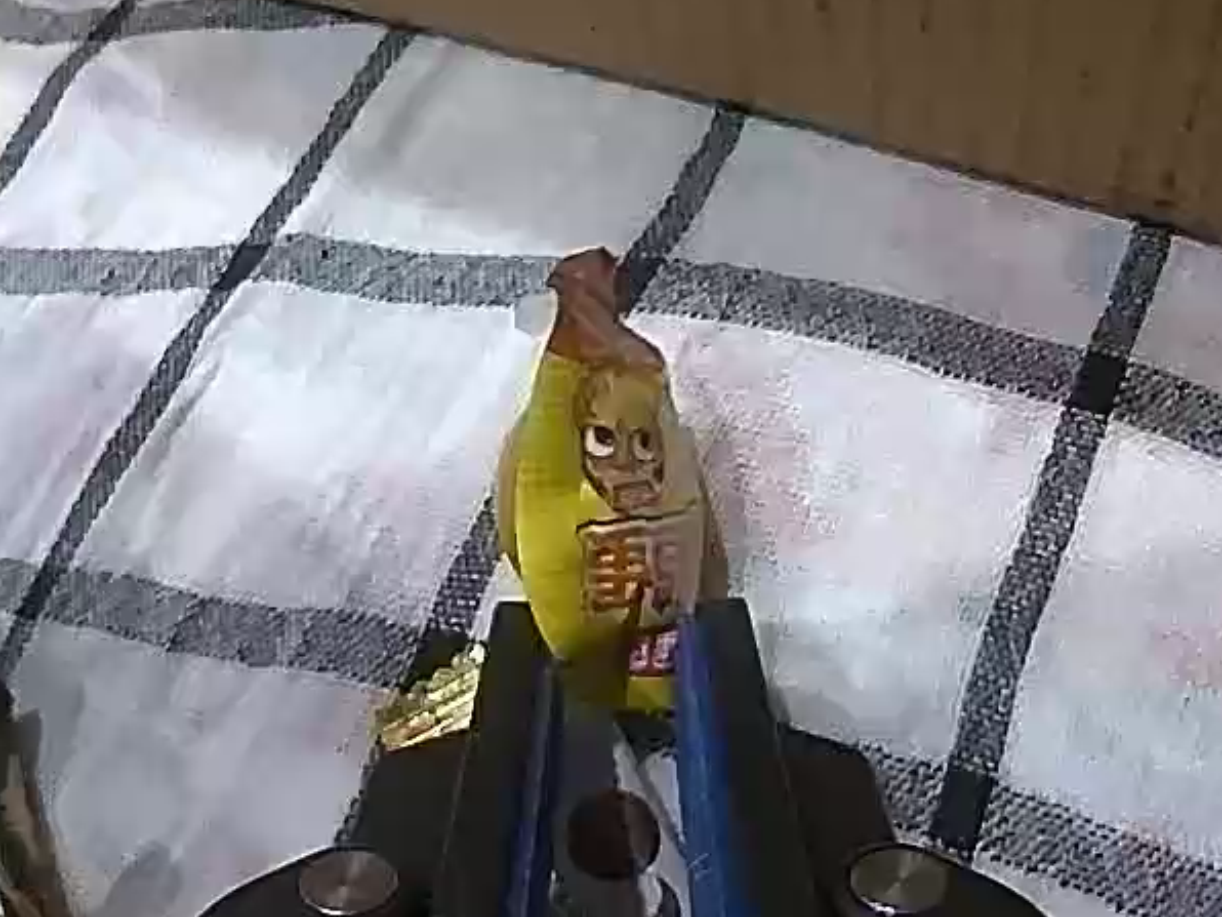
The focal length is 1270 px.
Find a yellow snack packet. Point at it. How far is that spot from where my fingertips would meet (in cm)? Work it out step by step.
Where the fingertips would meet: at (626, 646), depth ≈ 12.9 cm
Yellow snack packet: at (601, 509), depth ≈ 12.2 cm
Ahead = object depth - fingertip depth = 12.2 - 12.9 = -0.7 cm
Right of the fingertips ≈ -0.3 cm
Down from the fingertips ≈ -1.6 cm
Distance = sqrt(ahead^2 + right^2 + down^2) = sqrt((-0.7)^2 + (-0.3)^2 + (-1.6)^2) = 1.8 cm
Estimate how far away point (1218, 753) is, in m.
0.119
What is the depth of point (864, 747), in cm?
12.8
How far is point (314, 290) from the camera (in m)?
0.171
